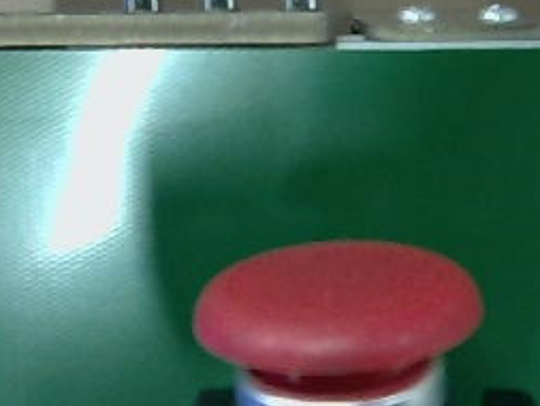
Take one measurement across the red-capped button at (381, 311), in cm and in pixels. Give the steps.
Real size ≈ 4.4 cm
Edges: (197, 311), (481, 311)
Size in pixels = 481 - 197 = 284 px
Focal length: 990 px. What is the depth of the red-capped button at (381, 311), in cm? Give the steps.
Distance = focal length * real size / size in pixels = 990 * 4.4 / 284 = 15.3 cm
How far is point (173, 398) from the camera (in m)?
0.183
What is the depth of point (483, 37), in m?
0.177
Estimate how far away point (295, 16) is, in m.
0.174
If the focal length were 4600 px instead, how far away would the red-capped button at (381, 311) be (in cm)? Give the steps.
Distance = focal length * real size / size in pixels = 4600 * 4.4 / 284 = 71.3 cm
